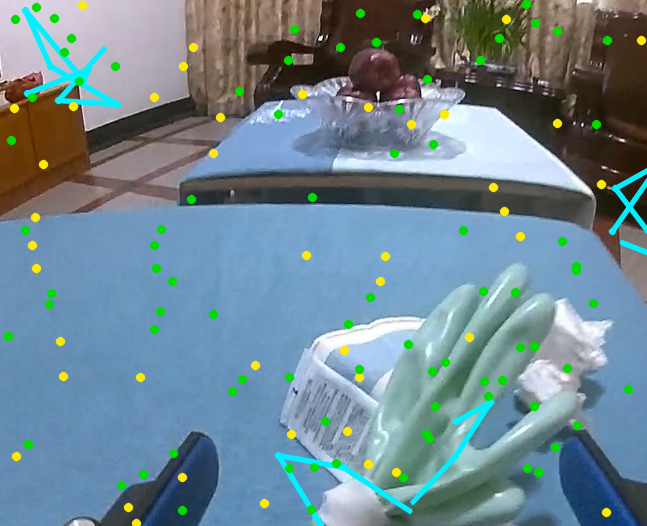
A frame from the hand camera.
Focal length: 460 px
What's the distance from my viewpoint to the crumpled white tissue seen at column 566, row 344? 21.4 centimetres
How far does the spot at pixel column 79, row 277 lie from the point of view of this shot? 38.8 centimetres
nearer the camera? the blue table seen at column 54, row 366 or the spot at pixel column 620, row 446 the spot at pixel column 620, row 446
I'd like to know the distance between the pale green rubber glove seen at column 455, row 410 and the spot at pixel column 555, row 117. 208.1 centimetres
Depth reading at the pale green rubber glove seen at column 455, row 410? 16.3 centimetres
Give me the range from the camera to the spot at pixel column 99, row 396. 25.9 centimetres
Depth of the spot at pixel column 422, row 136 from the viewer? 69.2 centimetres
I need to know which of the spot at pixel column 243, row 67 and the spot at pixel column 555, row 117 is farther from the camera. the spot at pixel column 243, row 67
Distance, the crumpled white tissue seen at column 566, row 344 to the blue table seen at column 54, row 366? 33.5 centimetres
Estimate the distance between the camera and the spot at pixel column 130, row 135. 329.5 centimetres
